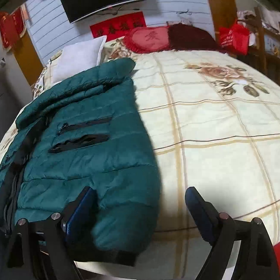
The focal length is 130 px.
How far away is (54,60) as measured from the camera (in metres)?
0.88

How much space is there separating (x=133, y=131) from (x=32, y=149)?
0.691 feet

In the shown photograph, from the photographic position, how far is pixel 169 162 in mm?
143

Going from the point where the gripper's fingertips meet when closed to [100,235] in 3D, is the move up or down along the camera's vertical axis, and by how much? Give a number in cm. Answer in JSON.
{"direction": "down", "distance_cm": 2.0}

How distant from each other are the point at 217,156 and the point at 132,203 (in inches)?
4.21

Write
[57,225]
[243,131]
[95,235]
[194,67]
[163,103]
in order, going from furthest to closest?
[194,67]
[163,103]
[243,131]
[95,235]
[57,225]

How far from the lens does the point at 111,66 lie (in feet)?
1.11

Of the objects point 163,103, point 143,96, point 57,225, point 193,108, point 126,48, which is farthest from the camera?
point 126,48

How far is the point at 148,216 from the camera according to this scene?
0.299 feet

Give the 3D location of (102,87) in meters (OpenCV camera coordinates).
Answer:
(-0.090, -0.131, 0.300)

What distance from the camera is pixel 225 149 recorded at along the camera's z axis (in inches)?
5.39

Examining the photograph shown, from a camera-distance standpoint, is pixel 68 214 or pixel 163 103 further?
pixel 163 103

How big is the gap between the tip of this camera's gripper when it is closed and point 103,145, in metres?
0.07

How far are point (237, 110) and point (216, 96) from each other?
0.176 ft

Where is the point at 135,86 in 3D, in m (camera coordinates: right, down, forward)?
(-0.012, -0.140, 0.327)

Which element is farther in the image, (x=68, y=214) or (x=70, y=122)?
(x=70, y=122)

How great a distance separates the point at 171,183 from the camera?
0.414 feet

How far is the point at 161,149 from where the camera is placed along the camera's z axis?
15.9 centimetres

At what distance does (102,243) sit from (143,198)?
0.05m

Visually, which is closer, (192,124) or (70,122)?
(192,124)

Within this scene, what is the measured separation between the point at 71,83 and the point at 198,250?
412mm

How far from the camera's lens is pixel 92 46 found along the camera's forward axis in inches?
29.83

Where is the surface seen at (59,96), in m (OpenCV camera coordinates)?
(-0.209, -0.120, 0.292)

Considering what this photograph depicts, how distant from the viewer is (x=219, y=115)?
7.02 inches

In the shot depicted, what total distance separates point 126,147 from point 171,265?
0.12 metres

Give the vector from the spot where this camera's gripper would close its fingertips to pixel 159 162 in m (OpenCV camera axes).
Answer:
(0.023, -0.024, 0.023)

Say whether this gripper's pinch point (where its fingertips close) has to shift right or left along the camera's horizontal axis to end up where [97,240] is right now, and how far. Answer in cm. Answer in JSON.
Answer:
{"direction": "left", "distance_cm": 2.9}
